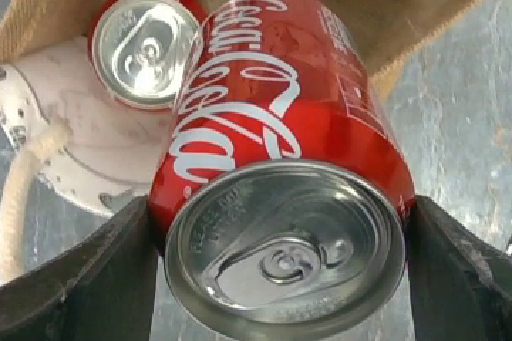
The physical width of the red cola can at (282, 193) comes out to 5.8cm.
